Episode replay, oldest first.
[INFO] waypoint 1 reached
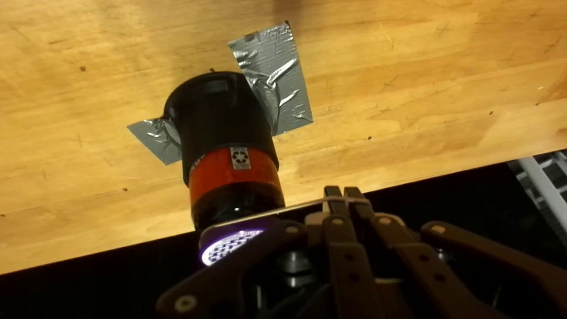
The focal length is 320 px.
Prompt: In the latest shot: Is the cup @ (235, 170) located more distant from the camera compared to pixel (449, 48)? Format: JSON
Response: {"answer": false}

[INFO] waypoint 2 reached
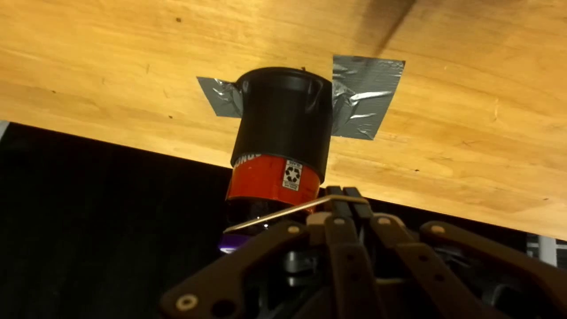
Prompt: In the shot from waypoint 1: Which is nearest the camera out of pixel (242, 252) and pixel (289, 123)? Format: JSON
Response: {"answer": "pixel (242, 252)"}

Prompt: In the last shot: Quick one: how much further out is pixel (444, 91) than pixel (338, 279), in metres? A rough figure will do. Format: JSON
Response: {"answer_m": 0.16}

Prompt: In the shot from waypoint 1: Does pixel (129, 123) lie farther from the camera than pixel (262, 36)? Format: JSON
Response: {"answer": true}

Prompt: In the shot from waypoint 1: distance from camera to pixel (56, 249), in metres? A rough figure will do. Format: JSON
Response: {"answer_m": 0.47}

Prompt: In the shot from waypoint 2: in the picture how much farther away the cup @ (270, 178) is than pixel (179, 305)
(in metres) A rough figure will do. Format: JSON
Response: {"answer_m": 0.15}

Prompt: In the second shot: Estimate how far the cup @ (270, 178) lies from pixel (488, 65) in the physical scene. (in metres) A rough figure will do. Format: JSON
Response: {"answer_m": 0.16}

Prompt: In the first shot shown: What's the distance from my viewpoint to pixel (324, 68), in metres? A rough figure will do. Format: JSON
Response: {"answer_m": 0.29}

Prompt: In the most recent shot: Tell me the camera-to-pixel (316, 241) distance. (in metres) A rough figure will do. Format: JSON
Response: {"answer_m": 0.12}

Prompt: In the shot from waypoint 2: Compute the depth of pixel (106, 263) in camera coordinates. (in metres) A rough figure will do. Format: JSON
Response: {"answer_m": 0.73}

